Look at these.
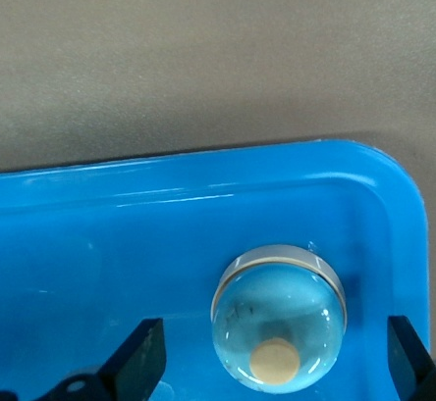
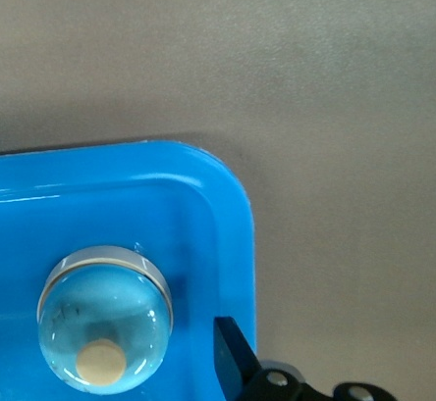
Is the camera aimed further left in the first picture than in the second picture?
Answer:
yes
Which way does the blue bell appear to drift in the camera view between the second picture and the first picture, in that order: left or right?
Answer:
right
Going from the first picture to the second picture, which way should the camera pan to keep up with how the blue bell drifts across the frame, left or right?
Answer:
left
